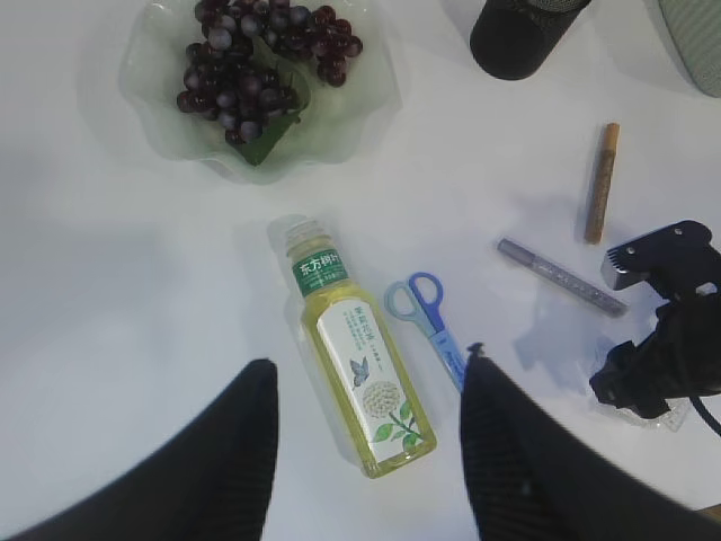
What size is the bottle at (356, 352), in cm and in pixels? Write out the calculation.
Actual size ≈ 20.1 cm
Opposite edges: (302, 223), (403, 465)
Size in pixels = √((403 - 302)² + (465 - 223)²) = 262 px
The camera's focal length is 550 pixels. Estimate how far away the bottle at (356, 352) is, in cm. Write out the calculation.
Depth = focal length × actual size / size in pixels = 550 × 20.1 / 262 = 42.2 cm
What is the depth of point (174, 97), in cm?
48.6
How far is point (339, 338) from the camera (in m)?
0.418
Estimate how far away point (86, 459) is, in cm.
43.1
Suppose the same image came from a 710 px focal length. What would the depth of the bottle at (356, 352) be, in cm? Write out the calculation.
Depth = focal length × actual size / size in pixels = 710 × 20.1 / 262 = 54.5 cm
